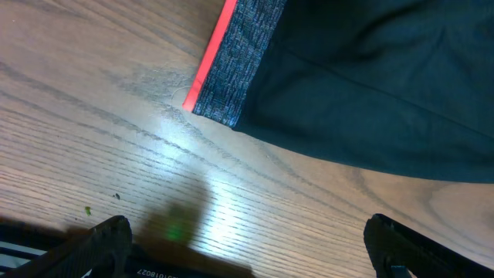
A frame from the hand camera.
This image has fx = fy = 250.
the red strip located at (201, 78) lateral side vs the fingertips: Left.
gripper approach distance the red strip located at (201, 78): 0.13m.
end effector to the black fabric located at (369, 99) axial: 0.16m.
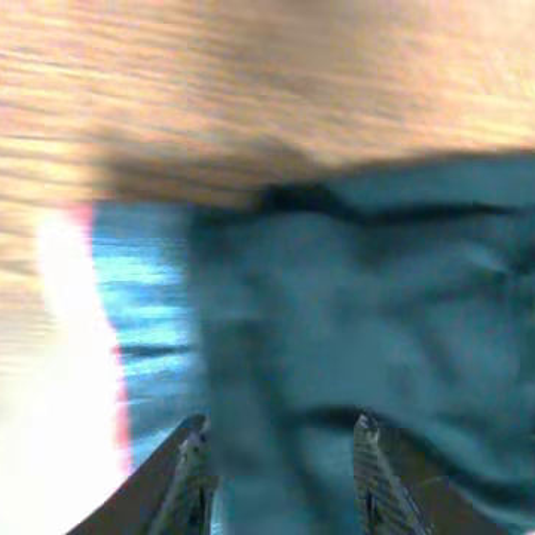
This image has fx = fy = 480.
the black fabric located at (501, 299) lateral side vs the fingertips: Right.
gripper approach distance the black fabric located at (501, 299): 0.15m.
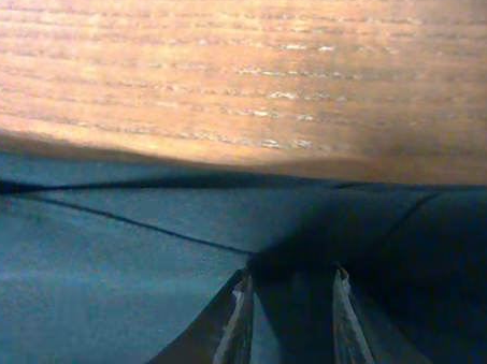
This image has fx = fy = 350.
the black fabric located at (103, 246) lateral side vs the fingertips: Left.
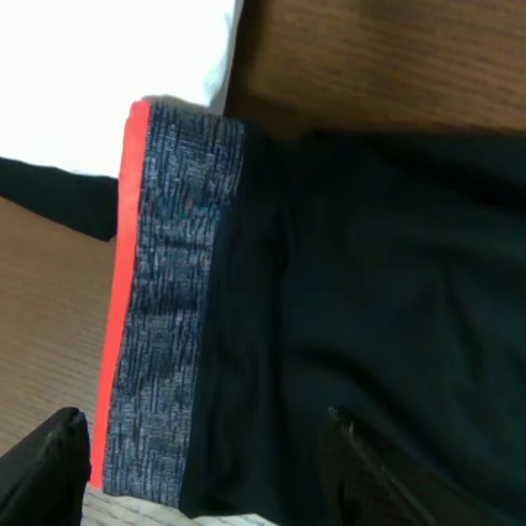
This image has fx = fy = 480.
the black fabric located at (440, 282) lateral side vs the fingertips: Right.
